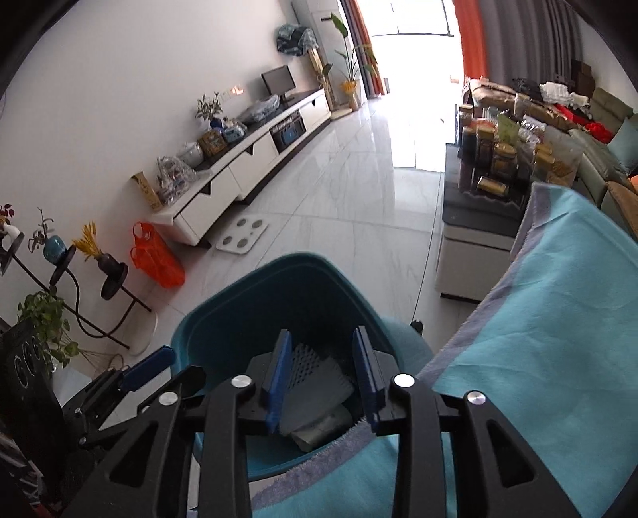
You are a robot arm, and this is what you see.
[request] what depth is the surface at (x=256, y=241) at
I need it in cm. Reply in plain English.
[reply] The distance between the lens and the surface at (x=256, y=241) is 133.6 cm.
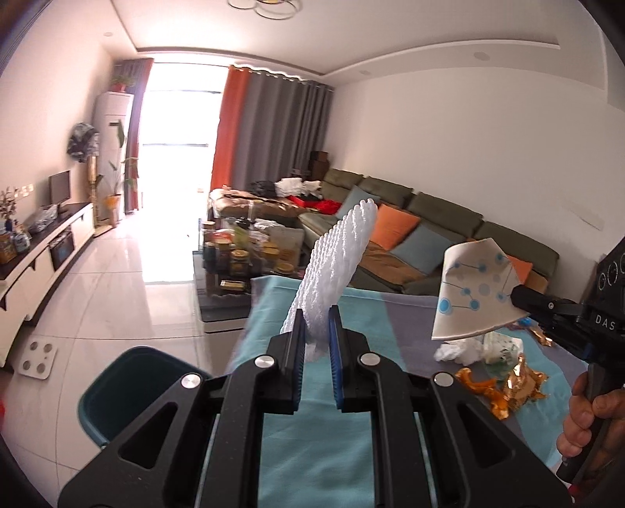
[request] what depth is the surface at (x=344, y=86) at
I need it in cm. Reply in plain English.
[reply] The distance between the lens and the surface at (x=344, y=86) is 322.8 cm.
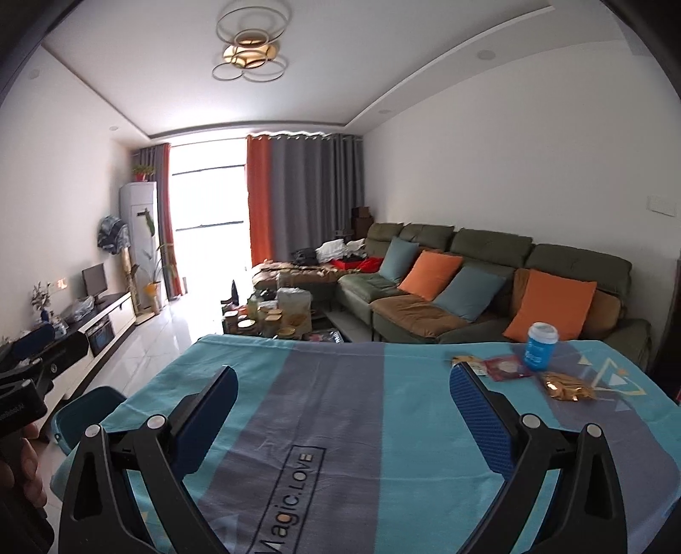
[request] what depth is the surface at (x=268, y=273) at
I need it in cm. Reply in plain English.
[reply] The distance between the lens and the surface at (x=268, y=273) is 262.6 cm.
